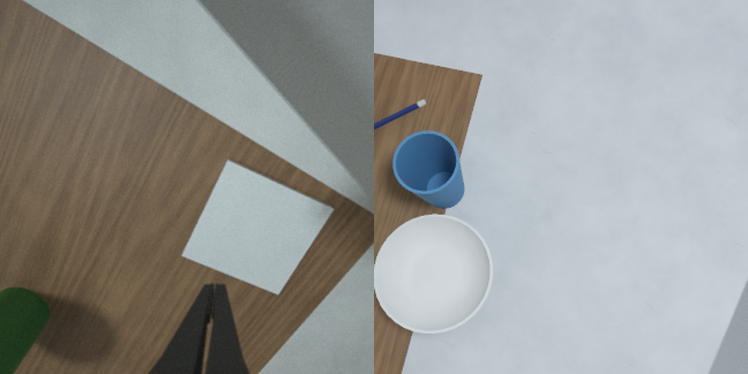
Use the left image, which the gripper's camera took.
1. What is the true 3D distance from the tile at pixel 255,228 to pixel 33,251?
8.1 in
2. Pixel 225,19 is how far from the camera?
33.6 in
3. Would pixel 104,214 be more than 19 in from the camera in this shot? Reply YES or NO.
NO
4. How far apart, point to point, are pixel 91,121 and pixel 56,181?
2.5 in
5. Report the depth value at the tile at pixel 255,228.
8.9 in
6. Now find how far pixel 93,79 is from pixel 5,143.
3.6 in
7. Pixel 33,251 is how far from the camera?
11.0 in
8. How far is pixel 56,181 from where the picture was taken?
9.9 in
